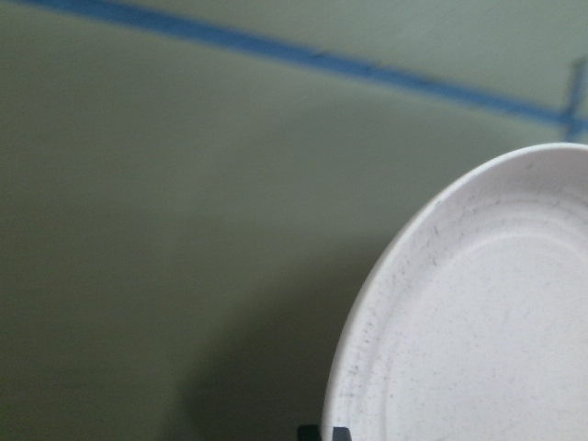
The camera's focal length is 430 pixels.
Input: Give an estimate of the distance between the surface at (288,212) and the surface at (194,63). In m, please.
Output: ~0.09 metres.
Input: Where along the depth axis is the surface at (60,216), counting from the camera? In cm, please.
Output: ~20 centimetres.
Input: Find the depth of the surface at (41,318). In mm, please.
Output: ~201 millimetres.
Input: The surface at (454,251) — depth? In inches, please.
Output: ~7 inches.
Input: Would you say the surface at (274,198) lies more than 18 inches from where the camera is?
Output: No.
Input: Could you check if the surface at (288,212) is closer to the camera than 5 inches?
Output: No.
